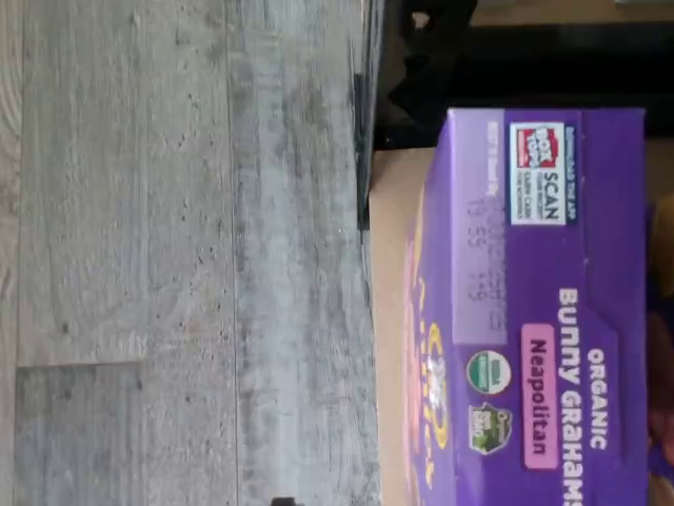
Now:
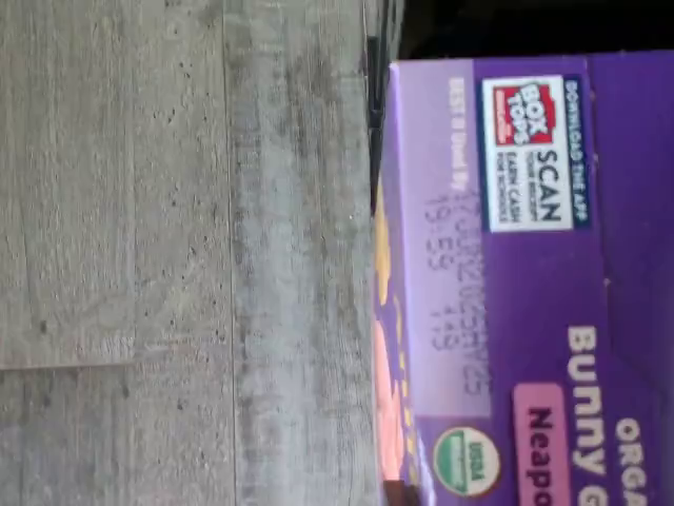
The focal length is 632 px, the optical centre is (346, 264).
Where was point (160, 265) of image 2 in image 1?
[171, 272]
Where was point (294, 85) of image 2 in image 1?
[290, 115]
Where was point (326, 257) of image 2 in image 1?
[319, 265]
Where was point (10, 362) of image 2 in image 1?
[34, 359]
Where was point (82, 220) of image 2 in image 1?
[101, 233]
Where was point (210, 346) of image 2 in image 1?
[215, 345]
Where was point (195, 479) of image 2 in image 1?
[201, 463]
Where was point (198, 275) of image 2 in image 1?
[204, 282]
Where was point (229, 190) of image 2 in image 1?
[232, 206]
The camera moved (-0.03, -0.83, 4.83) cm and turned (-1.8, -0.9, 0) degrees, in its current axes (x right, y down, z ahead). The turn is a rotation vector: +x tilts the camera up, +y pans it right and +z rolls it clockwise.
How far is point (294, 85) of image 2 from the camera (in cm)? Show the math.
Same point in image 1: (290, 115)
Lens distortion: small
Corrected for the turn = (290, 115) rotated by (1.8, 0.9, 0) degrees = (300, 94)
Shift in y = 94 - 85 = 9 px, too small to triangulate
Depth ≈ 38.9 cm
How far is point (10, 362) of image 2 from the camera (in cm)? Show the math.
Same point in image 1: (34, 359)
Lens distortion: small
Corrected for the turn = (34, 359) rotated by (1.8, 0.9, 0) degrees = (48, 338)
Shift in x = 48 - 10 = 38 px
Pixels from centre = 48 - 346 = -298 px
Depth = (focal length × move right - pixels from centre × move ahead) / shift = (632 × (-0.03) - (-298) × 4.83) / 38 = (-18.96 - (-1439.34)) / 38 = 1420.38 / 38 = 37.4 cm
